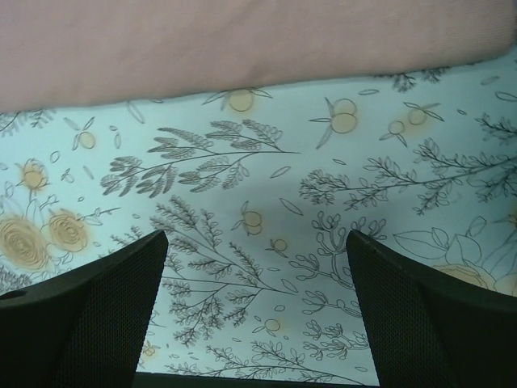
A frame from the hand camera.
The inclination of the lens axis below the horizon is 66°.
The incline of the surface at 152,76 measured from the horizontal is 0°.
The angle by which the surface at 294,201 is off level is 0°.
